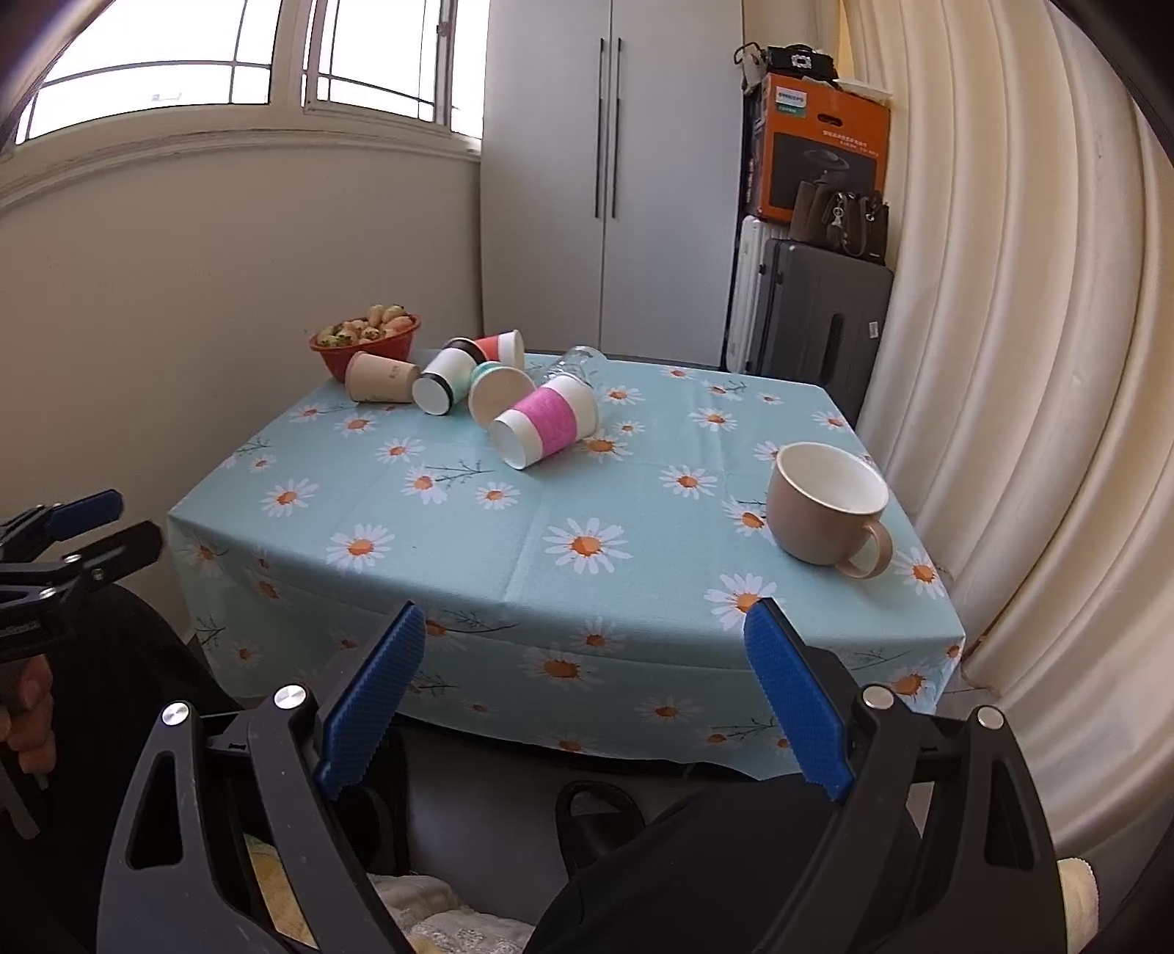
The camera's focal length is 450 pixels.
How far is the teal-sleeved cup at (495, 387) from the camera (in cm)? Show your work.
Real size: about 7.0 cm
Edge pixels: (469, 409), (519, 368)
Size in the image = sqrt((519 - 469)^2 + (409 - 368)^2) = 65 px
Depth = focal length * real size / size in the image = 450 * 7.0 / 65 = 48.5 cm
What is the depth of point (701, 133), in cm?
124.5
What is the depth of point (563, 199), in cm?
149.5
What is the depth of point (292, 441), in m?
0.484
